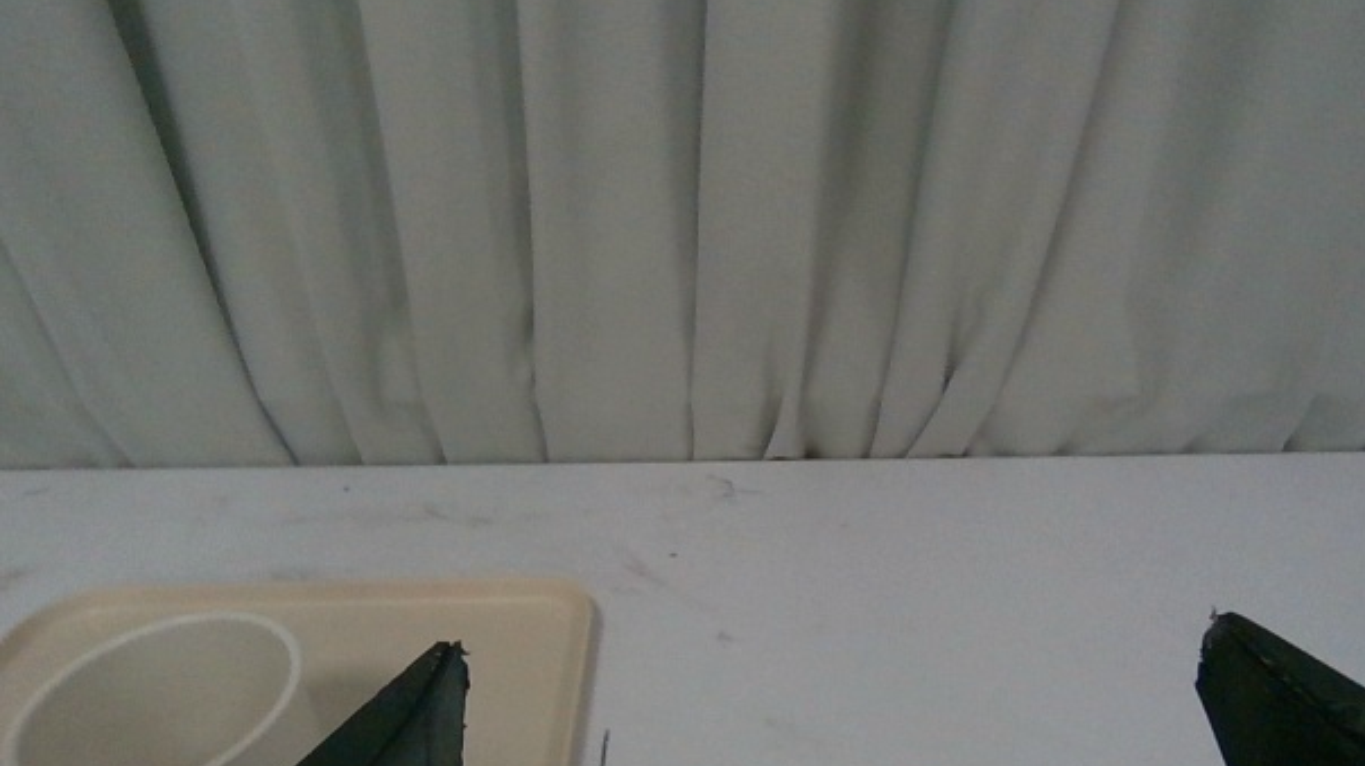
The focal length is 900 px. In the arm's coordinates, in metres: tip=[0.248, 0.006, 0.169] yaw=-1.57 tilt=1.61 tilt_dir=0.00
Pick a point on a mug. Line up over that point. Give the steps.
Mug: at (148, 717)
Where the gripper would land: below the image
Error right in the image ≈ -0.248 m
Error up in the image ≈ 0.194 m
Image right, in the arm's axes = (cos(yaw), sin(yaw)) = (cos(-1.57), sin(-1.57)) = (0.001, -1.000)
Image up, in the arm's axes = (-sin(yaw), cos(yaw)) = (1.000, 0.001)
Move = error right × image right + error up × image up = -0.248 × (0.001, -1.000) + 0.194 × (1.000, 0.001) = (0.194, 0.248) m
New position = tip + move = (0.248, 0.006) + (0.194, 0.248) = (0.442, 0.254) m
Distance to move = √(0.194² + 0.248²) = 0.315 m
Lined up already (within 0.02 m)? 0.315 ≥ 0.02, so no
